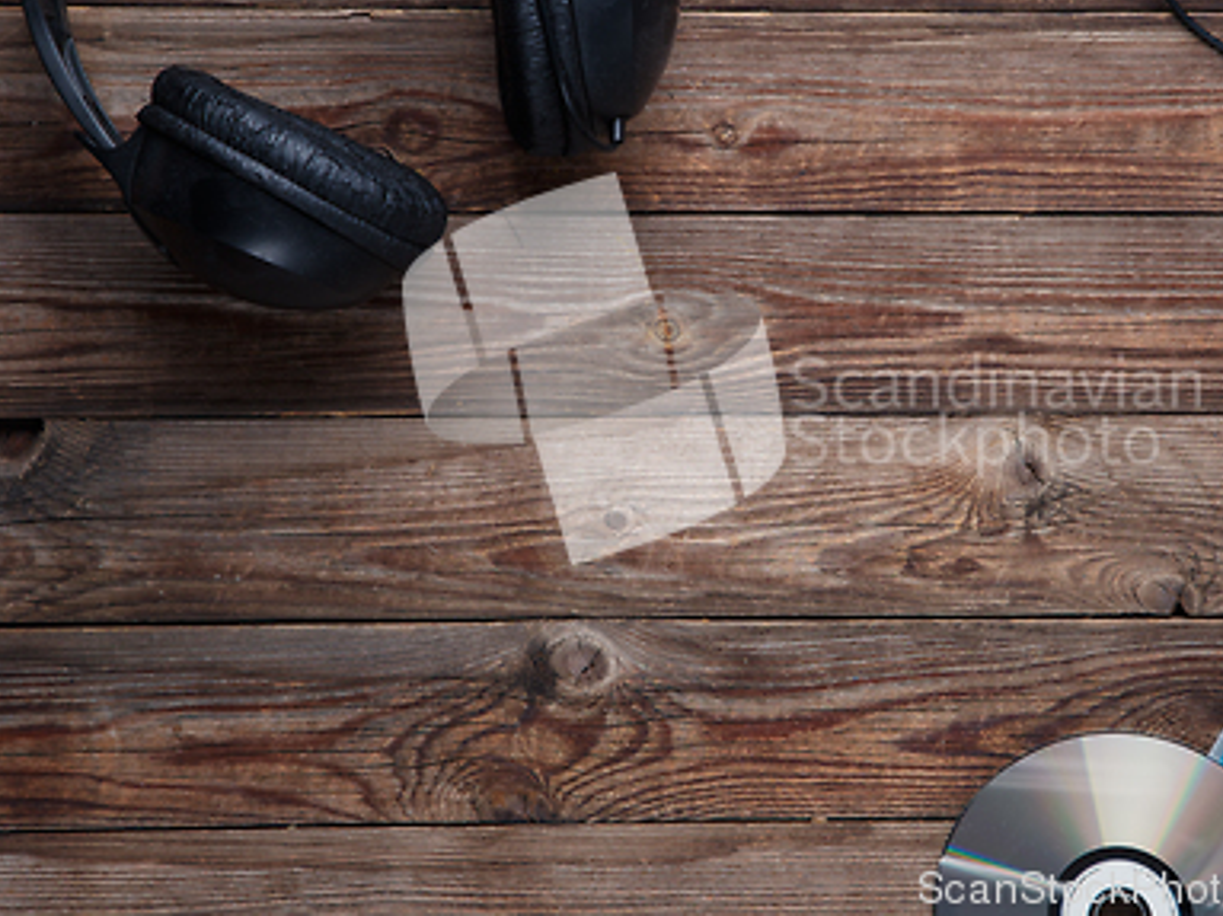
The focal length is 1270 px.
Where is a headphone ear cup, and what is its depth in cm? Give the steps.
Pixel: (273, 199)
Opposite edges: (138, 142), (416, 256)
Apparent size = sqrt((416 - 138)**2 + (256 - 142)**2) = 300 px
True size ~ 8.7 cm
Distance = focal length * true size / apparent size = 1270 * 8.7 / 300 = 36.8 cm
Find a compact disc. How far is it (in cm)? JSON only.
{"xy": [1116, 837], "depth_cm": 41.4}
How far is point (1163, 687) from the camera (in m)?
0.444
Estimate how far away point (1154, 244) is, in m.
0.443
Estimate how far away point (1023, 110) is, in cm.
44.1
